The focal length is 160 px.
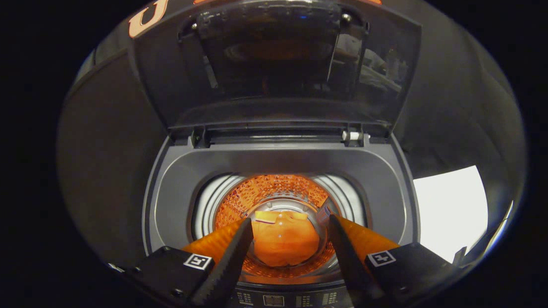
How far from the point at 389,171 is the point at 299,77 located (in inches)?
6.75

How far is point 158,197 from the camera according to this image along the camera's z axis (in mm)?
166

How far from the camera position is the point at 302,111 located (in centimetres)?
19.0

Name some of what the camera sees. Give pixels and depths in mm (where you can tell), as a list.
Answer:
- top-loading washing machine (275, 163): 225 mm
- bright orange buttoned garment (282, 242)
- dark smoked-glass lid (275, 56)
- perforated drum (270, 190): 243 mm

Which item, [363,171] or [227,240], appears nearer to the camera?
[227,240]

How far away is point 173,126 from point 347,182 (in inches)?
11.80

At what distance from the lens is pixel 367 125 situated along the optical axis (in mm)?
192

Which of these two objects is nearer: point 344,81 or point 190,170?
point 344,81

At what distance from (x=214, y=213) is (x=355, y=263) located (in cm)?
21.9

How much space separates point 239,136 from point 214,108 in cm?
5.8

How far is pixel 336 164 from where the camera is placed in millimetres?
219

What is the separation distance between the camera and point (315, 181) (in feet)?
0.793

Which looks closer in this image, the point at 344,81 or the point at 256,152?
the point at 344,81

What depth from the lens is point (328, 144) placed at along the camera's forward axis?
200mm

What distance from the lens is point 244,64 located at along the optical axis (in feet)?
0.478

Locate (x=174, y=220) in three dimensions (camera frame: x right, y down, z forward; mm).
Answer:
(-145, 107, 174)

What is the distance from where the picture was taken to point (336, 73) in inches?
5.77

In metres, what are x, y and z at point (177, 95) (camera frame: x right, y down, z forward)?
(-0.133, -0.089, 0.173)
